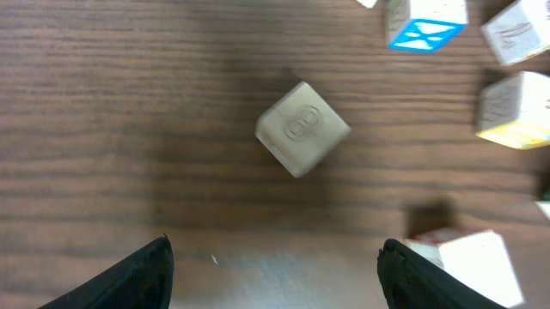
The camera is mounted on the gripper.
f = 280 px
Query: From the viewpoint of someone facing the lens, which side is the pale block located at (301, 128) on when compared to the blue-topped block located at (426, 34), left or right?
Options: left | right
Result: right
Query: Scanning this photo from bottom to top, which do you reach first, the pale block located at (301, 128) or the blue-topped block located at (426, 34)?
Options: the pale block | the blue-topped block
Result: the pale block
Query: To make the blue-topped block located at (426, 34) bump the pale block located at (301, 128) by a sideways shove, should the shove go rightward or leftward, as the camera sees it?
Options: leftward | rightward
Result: leftward
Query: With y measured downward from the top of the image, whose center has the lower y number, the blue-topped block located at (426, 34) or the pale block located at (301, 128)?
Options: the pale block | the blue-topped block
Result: the blue-topped block
